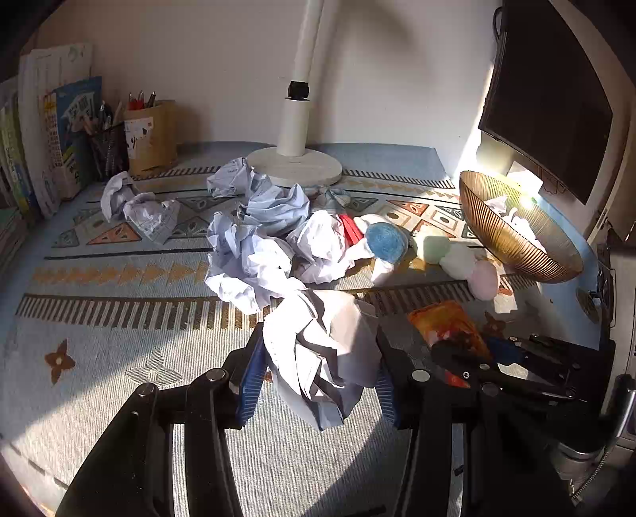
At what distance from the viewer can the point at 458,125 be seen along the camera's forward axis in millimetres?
443

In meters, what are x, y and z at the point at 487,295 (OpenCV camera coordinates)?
(0.177, 0.031, 0.205)

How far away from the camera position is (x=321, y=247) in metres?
0.184

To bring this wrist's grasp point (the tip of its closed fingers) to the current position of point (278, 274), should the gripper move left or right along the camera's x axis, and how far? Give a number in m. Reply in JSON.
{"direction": "left", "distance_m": 0.025}

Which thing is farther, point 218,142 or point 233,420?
point 218,142

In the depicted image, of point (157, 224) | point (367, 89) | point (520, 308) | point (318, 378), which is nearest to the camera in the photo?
point (318, 378)

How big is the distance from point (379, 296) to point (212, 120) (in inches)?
16.73

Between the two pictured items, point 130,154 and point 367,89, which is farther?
point 367,89

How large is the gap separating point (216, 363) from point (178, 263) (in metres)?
0.105

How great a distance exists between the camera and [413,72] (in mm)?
351

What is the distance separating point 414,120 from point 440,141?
9.3 cm

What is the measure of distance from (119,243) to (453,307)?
0.328 m

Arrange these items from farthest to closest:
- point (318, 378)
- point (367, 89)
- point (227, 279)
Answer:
point (367, 89)
point (227, 279)
point (318, 378)

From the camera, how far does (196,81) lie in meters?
0.310

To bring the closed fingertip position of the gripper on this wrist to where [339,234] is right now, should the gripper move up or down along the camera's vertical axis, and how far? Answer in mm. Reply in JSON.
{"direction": "up", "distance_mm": 59}

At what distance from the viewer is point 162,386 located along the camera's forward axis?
4.75 inches

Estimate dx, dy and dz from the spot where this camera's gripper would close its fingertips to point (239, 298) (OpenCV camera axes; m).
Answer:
(-0.051, -0.012, 0.028)

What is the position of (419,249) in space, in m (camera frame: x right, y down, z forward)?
(0.111, -0.017, 0.242)

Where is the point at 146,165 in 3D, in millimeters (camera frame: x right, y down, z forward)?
(-277, -163, 305)

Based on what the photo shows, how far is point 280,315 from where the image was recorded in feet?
0.324

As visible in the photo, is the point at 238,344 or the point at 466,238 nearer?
the point at 238,344

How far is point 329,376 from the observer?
0.085 m

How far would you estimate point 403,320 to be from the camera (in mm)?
191

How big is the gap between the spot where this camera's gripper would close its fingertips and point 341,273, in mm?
80

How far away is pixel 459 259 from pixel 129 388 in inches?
12.25

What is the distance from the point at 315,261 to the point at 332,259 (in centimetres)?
1.4

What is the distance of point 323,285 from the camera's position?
20.7 cm
